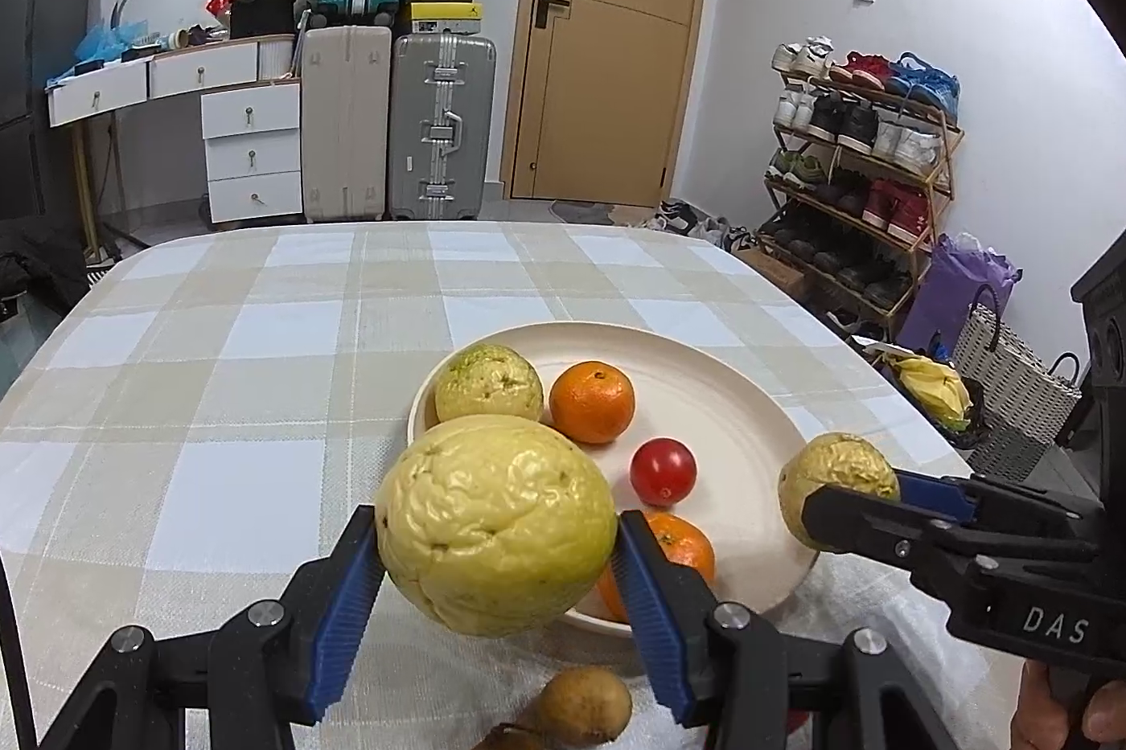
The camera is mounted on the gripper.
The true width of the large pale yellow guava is five centimetres.
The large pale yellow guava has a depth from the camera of nine centimetres.
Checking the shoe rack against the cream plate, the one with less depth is the cream plate.
